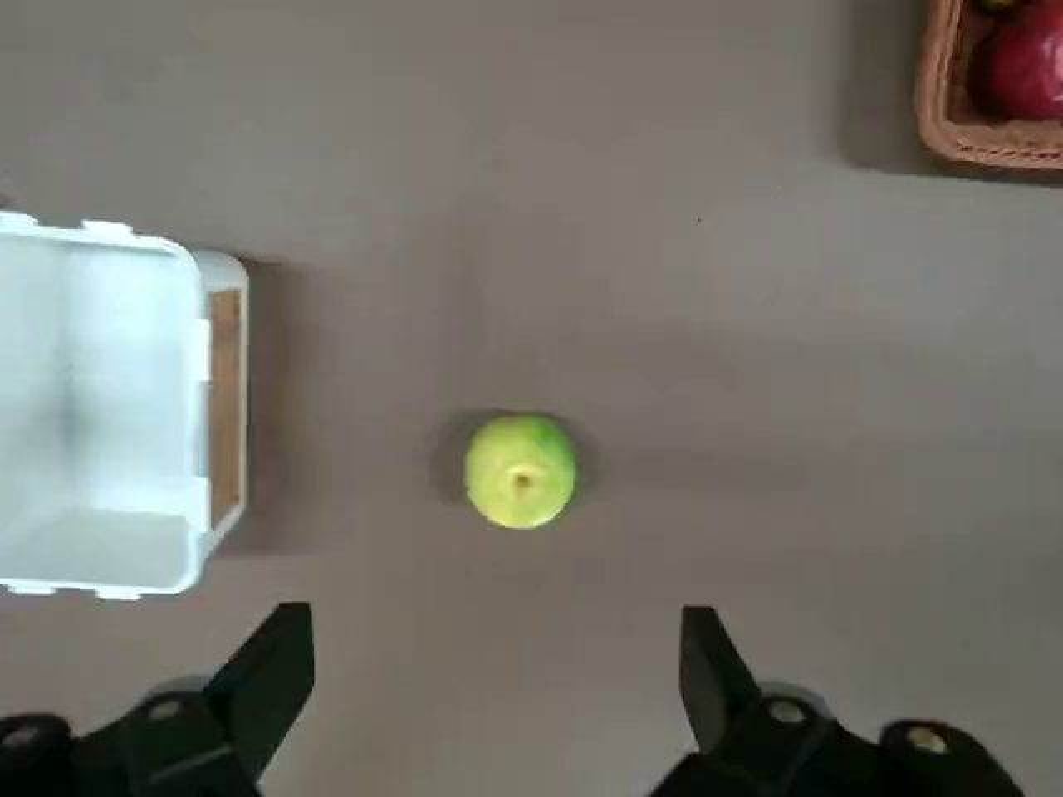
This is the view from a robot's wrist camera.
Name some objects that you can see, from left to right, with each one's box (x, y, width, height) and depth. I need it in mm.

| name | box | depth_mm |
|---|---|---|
| white plastic bin | [0, 213, 249, 386] | 469 |
| green apple | [465, 415, 111, 115] | 440 |
| brown wicker basket | [917, 0, 146, 171] | 446 |

